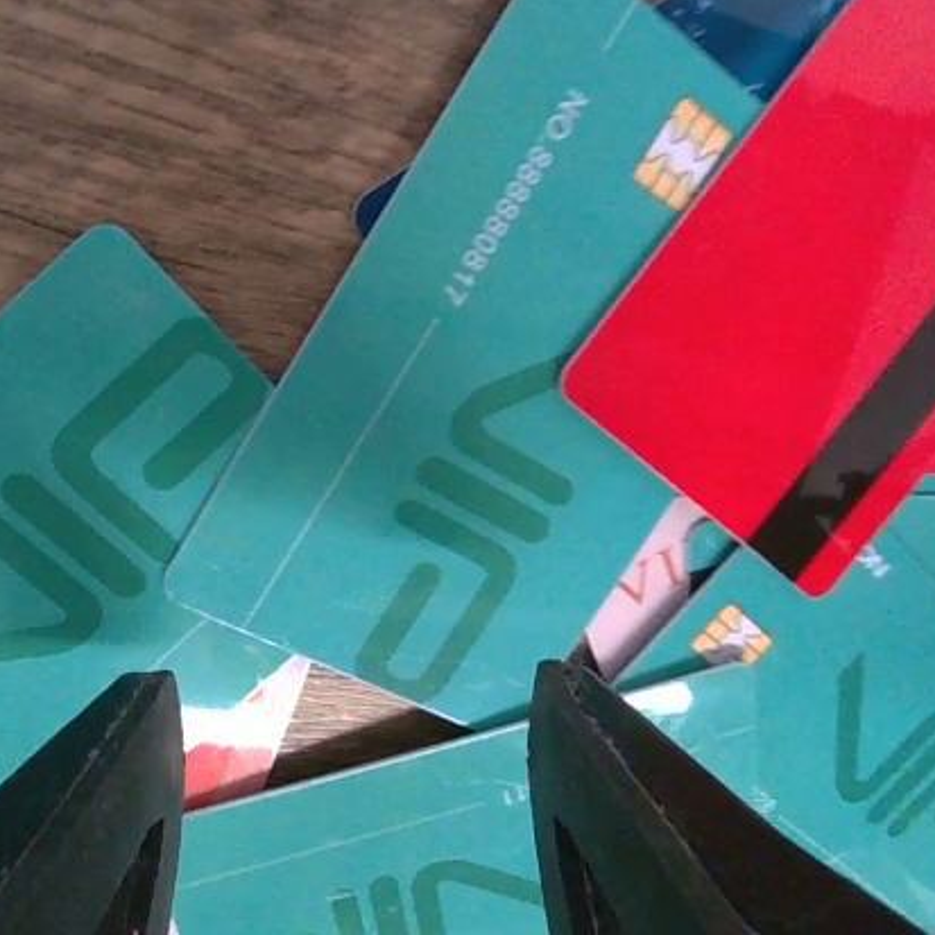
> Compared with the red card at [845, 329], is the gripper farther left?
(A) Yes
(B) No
A
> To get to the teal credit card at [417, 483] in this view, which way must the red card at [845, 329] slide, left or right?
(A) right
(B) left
B
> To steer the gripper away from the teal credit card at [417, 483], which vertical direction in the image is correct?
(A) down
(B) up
A
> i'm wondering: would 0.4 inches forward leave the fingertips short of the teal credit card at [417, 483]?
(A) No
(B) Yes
B
